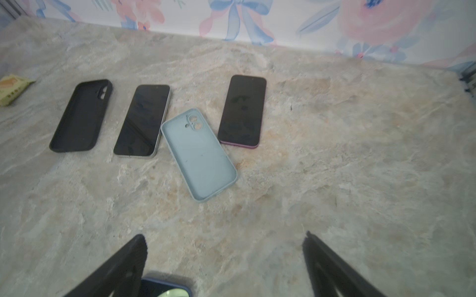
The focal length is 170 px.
tool tip to the phone seen at <242, 116> along axis (mm)	227
the case seen at <205, 165> camera range (mm)	267
wrist-cam TCP alignment to the phone seen at <242, 116> (mm; positive means left and up)	(-32, 2)
